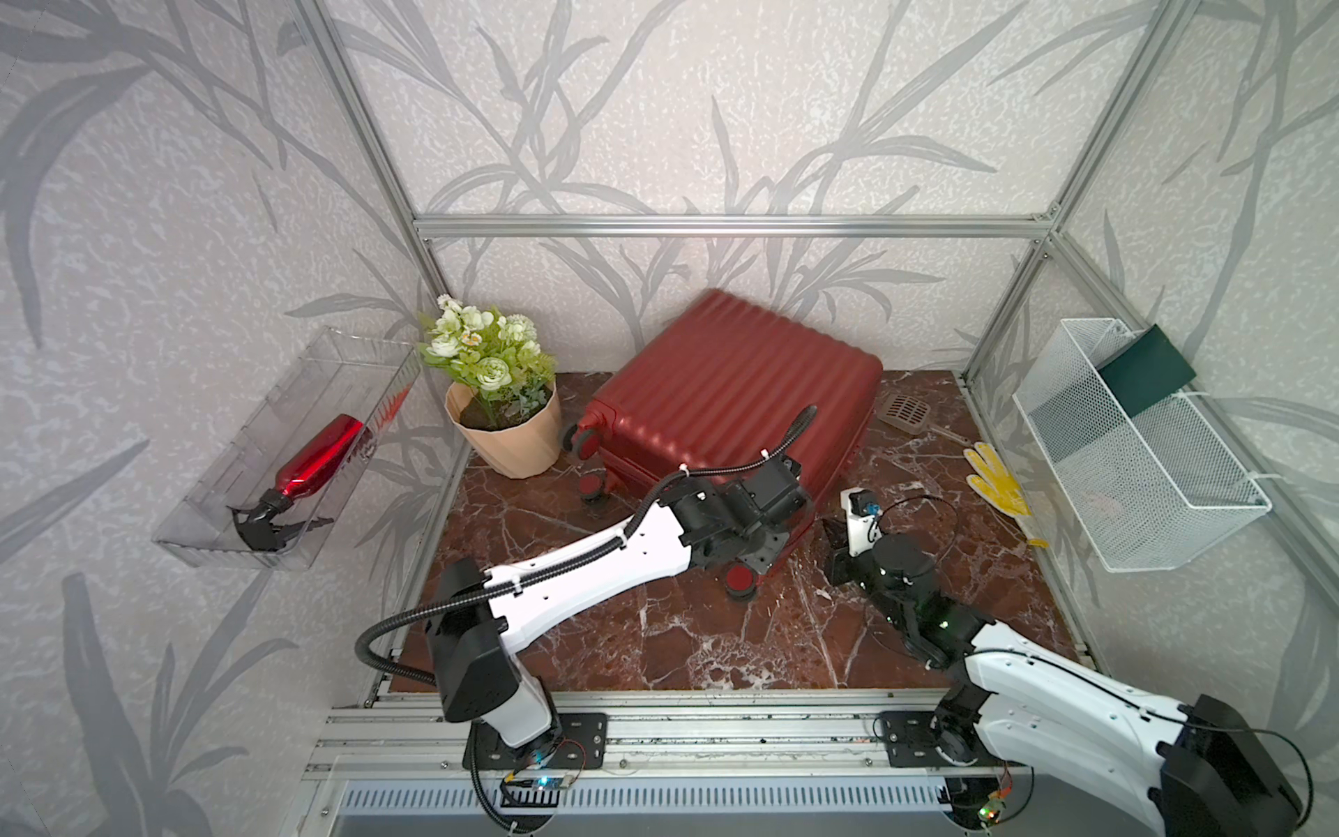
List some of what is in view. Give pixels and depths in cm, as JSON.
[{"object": "beige flower pot", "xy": [515, 433], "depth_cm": 91.2}, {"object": "white flowers green plant", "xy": [511, 374], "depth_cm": 87.1}, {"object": "brown slotted litter scoop", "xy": [907, 413], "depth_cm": 112.8}]
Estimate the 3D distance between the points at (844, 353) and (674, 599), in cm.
53.1
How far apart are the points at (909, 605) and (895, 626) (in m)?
0.063
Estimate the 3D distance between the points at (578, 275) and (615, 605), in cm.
65.5
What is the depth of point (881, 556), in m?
0.631
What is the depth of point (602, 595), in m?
0.471
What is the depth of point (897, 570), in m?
0.608
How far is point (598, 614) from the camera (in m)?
0.874
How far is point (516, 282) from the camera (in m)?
1.076
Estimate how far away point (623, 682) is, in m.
0.806
